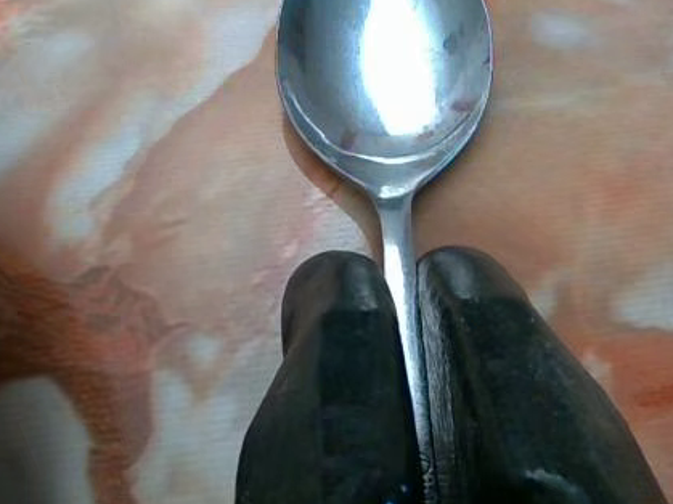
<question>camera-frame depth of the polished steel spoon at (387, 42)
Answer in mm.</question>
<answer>Measured from the camera, the polished steel spoon at (387, 42) is 138 mm away.</answer>
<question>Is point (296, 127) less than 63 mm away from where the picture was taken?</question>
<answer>No</answer>
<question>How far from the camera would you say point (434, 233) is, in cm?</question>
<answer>The estimated depth of point (434, 233) from the camera is 11.8 cm.</answer>
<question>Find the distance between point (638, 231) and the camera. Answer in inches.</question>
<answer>The camera is separated from point (638, 231) by 4.6 in.</answer>
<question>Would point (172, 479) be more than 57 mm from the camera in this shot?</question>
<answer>Yes</answer>
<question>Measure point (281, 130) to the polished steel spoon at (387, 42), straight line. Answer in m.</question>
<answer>As the crow flies, point (281, 130) to the polished steel spoon at (387, 42) is 0.030 m.</answer>
